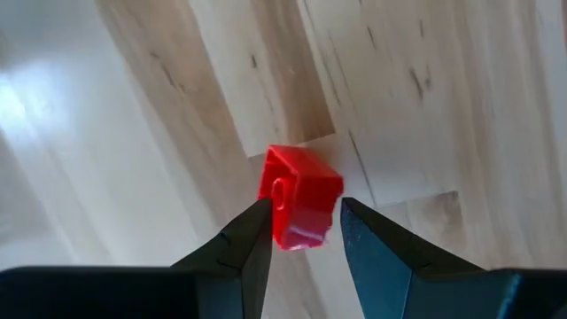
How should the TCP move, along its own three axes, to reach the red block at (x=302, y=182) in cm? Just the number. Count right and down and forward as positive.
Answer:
(-0.4, -1.3, -0.1)
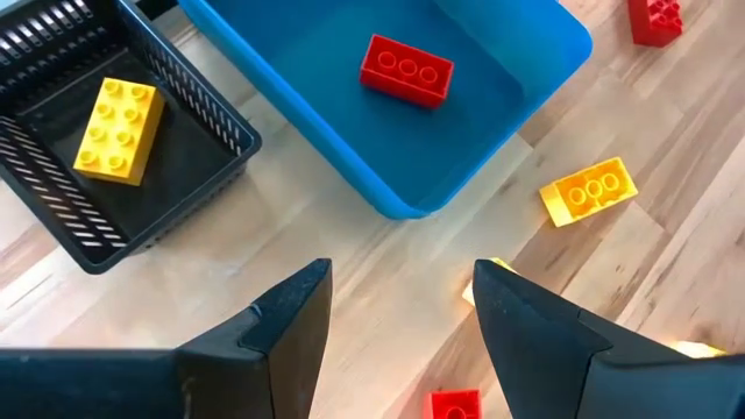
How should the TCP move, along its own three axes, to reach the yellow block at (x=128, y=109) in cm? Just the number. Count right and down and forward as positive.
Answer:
(-16.8, -3.6, +15.0)
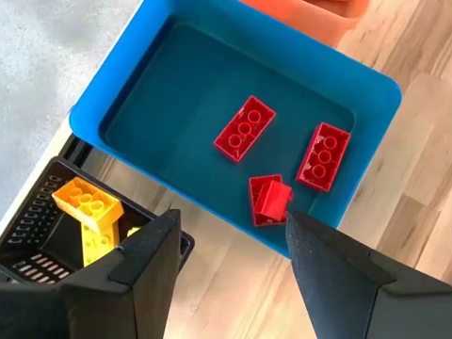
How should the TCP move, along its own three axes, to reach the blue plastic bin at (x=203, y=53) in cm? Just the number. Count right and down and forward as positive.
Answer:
(-2.0, -6.5, +28.0)
